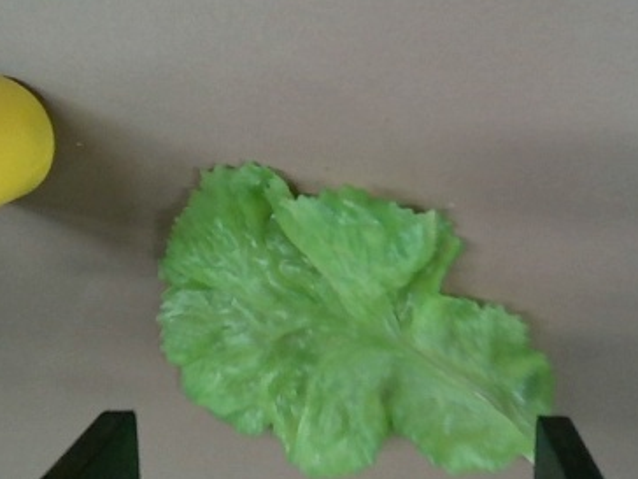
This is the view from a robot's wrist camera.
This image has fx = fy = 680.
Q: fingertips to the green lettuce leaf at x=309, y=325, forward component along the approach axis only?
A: 9.5cm
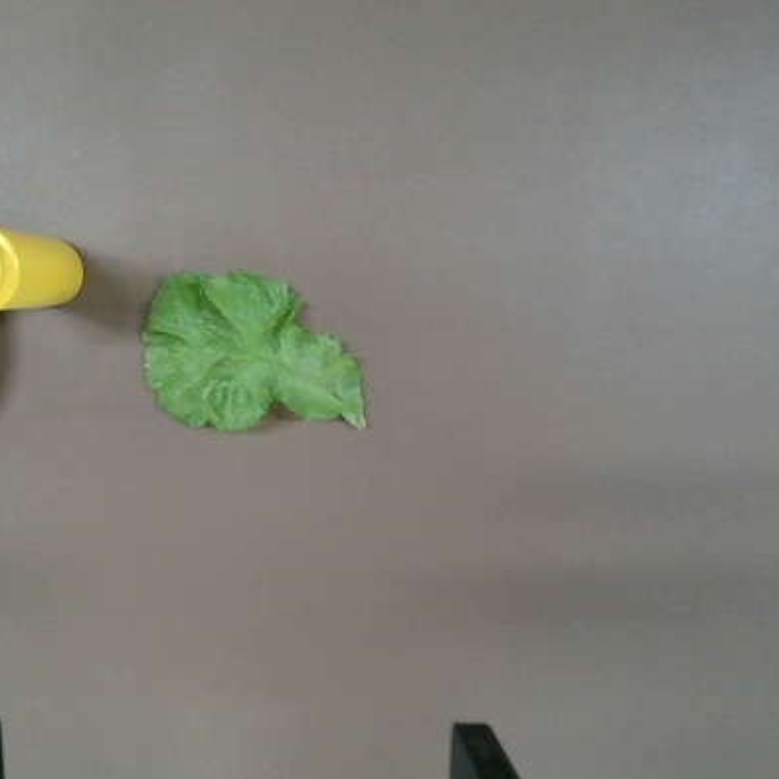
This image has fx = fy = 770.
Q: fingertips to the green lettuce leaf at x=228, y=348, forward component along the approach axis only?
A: 39.3cm
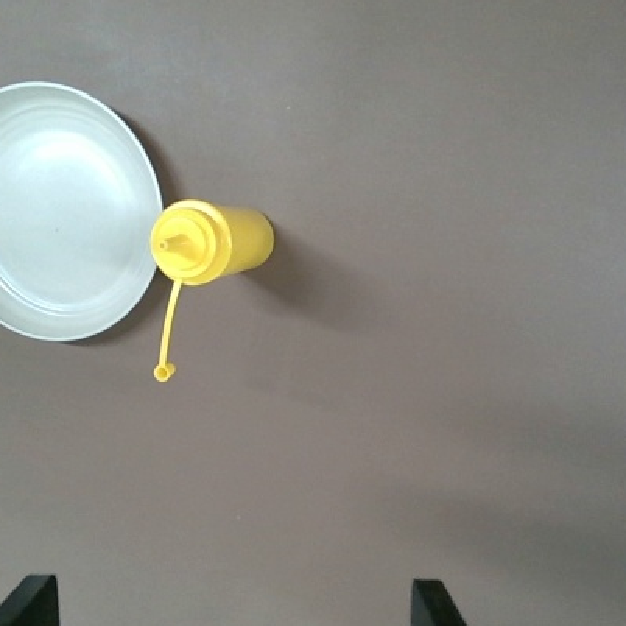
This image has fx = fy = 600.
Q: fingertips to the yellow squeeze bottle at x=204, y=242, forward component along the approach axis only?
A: 18.3cm
